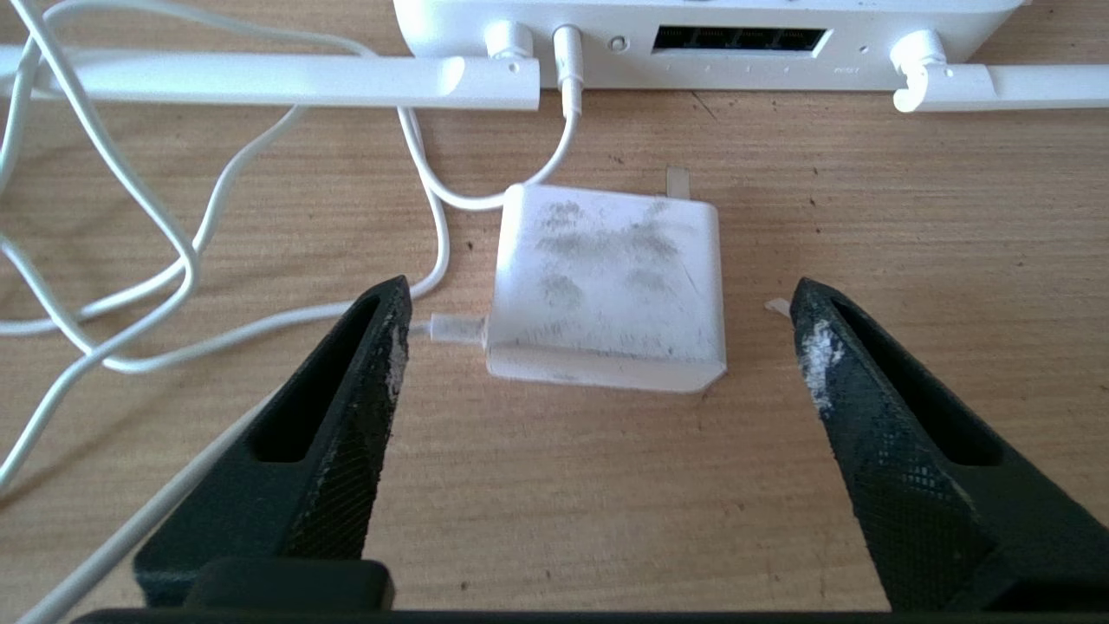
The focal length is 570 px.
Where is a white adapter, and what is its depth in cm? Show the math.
Location: (606, 317)
Edge pixels: (496, 279), (722, 300)
Span in pixels = √((722 - 496)² + (300 - 279)²) = 227 px
Real span ≈ 5.4 cm
Distance = focal length × real span / span in pixels = 570 × 5.4 / 227 = 13.6 cm
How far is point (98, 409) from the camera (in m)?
0.145
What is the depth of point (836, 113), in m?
0.201
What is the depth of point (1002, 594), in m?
0.064
